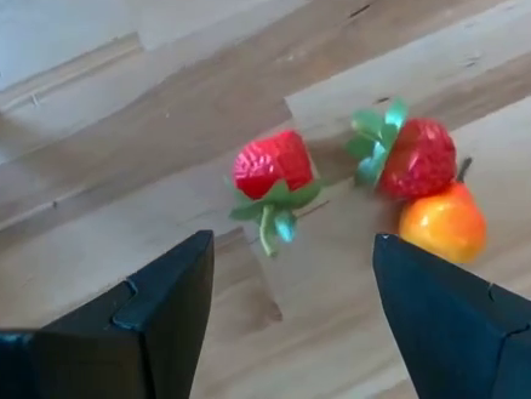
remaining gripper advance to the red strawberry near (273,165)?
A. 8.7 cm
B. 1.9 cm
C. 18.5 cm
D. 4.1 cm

D. 4.1 cm

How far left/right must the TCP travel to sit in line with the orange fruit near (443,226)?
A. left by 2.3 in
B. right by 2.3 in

B. right by 2.3 in

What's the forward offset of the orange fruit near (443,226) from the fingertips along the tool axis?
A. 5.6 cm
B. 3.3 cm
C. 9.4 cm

B. 3.3 cm

